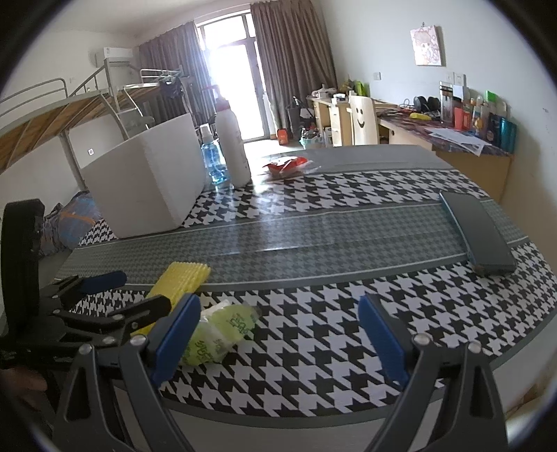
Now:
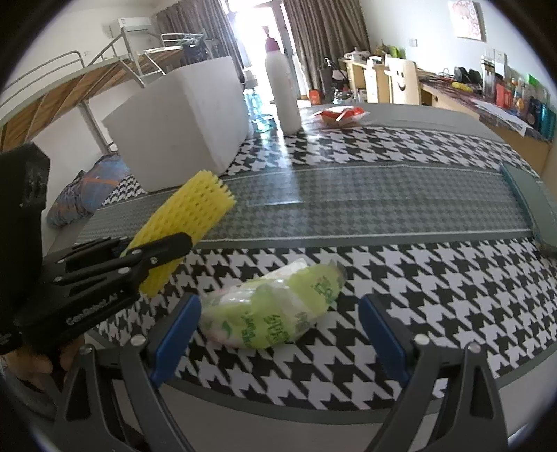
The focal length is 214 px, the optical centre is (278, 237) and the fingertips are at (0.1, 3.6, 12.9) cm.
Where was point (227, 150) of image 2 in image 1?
[183, 204]
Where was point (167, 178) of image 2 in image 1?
[134, 227]
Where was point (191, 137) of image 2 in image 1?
[152, 195]
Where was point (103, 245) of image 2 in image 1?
[83, 285]
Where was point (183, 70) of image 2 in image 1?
[146, 134]
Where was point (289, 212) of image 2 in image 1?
[226, 262]
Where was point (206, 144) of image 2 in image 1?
[165, 200]
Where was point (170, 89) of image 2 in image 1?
[135, 152]
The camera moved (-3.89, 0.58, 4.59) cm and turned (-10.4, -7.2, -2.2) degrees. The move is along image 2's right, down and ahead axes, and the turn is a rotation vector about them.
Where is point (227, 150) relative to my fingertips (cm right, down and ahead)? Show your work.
Same point in image 1: (183, 204)
Lens distortion: too large to triangulate
Estimated depth ≈ 28.2 cm
Right of the camera ≈ -7.4 cm
Down from the camera ≈ -12.5 cm
Offset = (right, down, depth) - fingertips = (-7.4, -12.5, 28.2) - (0.1, 3.6, 12.9) = (-7.5, -16.1, 15.3) cm
Between the fingers? no
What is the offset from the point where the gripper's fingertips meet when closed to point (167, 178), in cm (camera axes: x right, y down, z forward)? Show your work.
Same point in image 1: (134, 227)
Lens distortion: too large to triangulate
Estimated depth ≈ 28.7 cm
Right of the camera ≈ -17.0 cm
Down from the camera ≈ -8.9 cm
Offset = (right, down, depth) - fingertips = (-17.0, -8.9, 28.7) - (0.1, 3.6, 12.9) = (-17.1, -12.5, 15.8) cm
Between the fingers? no
